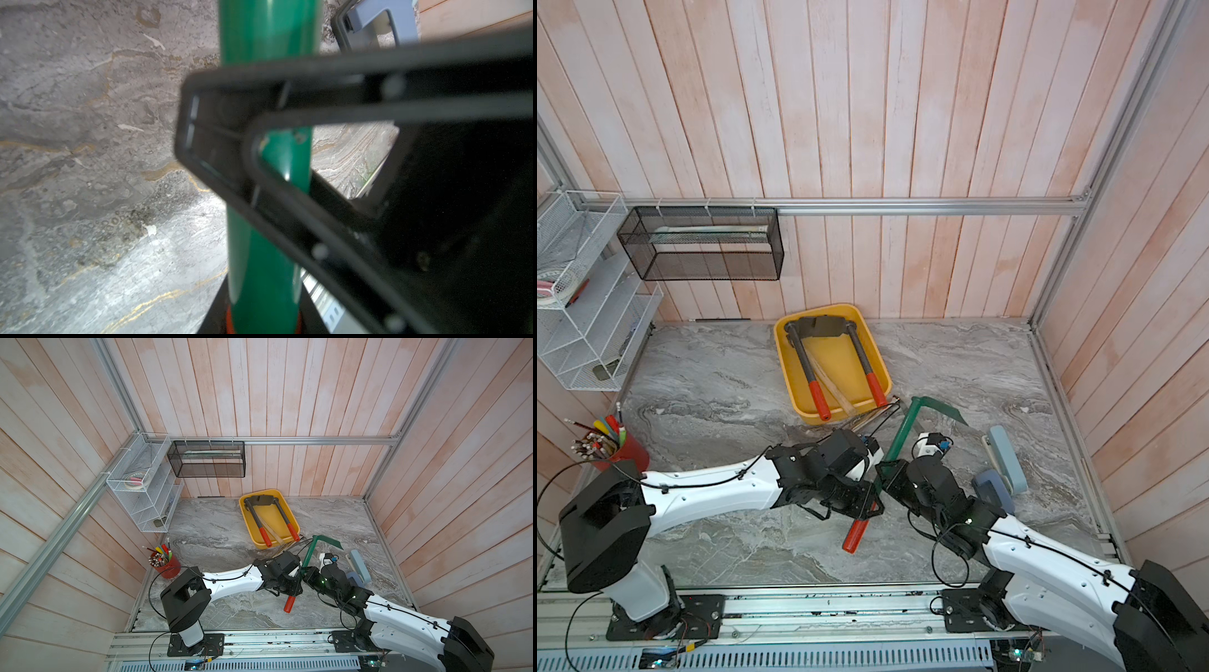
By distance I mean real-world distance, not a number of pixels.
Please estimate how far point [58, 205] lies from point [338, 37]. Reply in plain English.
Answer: Point [58, 205] and point [338, 37] sit about 27.3 cm from each other.
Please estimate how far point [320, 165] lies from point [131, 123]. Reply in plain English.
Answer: Point [320, 165] and point [131, 123] sit about 18.5 cm from each other.
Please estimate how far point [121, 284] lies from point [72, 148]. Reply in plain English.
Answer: Point [121, 284] and point [72, 148] sit about 8.6 cm from each other.
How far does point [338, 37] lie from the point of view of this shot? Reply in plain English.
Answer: Along the camera's viewing axis, point [338, 37] is 20.6 cm out.
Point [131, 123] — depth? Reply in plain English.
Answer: Point [131, 123] has a depth from the camera of 11.8 cm.
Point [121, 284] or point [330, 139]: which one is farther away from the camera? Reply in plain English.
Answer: Between point [330, 139] and point [121, 284], the one that lies farther from the camera is point [330, 139].
